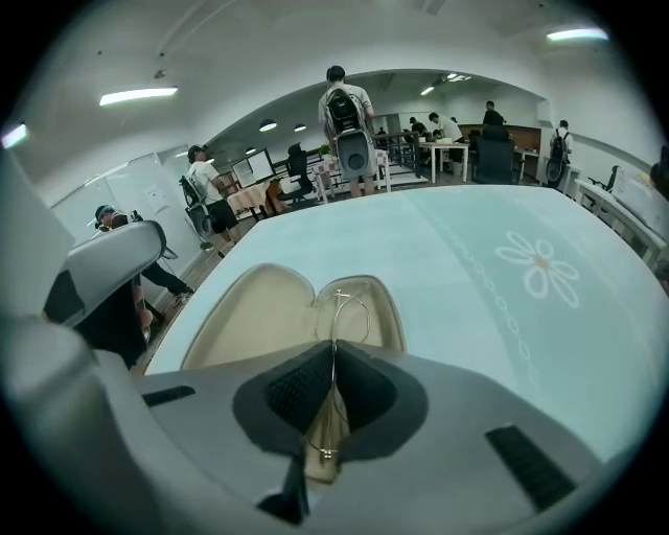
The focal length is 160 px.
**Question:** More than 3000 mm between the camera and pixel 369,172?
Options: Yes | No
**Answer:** No

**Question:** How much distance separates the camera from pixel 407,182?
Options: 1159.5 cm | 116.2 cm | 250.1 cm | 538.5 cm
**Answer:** 250.1 cm

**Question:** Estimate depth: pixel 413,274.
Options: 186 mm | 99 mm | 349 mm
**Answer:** 186 mm

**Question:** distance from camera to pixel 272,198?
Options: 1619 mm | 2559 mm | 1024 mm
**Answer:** 2559 mm

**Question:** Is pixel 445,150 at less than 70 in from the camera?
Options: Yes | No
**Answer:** No

